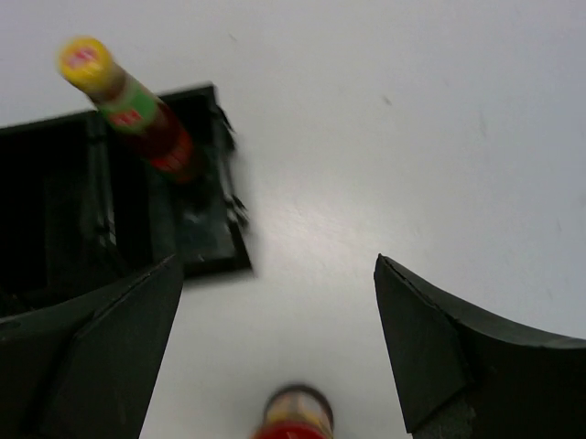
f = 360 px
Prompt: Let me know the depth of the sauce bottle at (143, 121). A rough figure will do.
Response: 28 cm

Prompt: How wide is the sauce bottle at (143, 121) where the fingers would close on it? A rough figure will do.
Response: 4 cm

